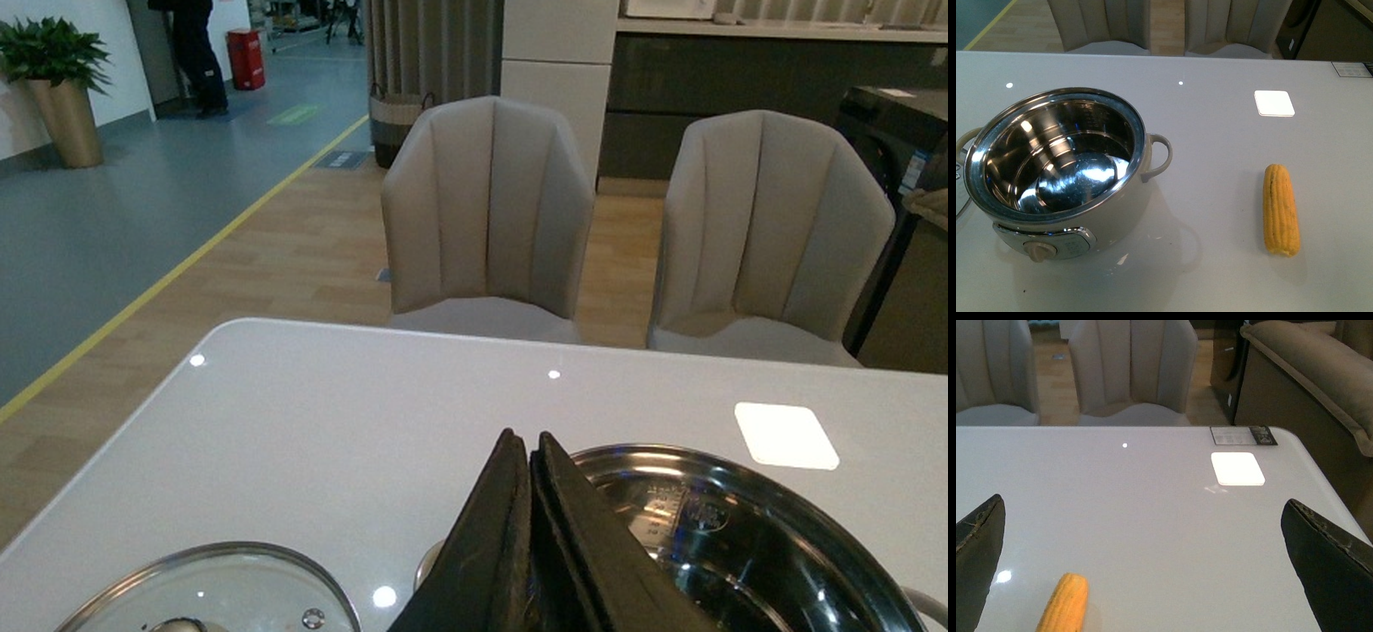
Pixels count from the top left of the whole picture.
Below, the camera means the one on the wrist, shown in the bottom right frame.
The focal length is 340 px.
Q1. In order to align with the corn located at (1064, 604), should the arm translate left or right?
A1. left

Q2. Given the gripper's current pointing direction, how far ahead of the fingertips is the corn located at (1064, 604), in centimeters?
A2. 15.5cm

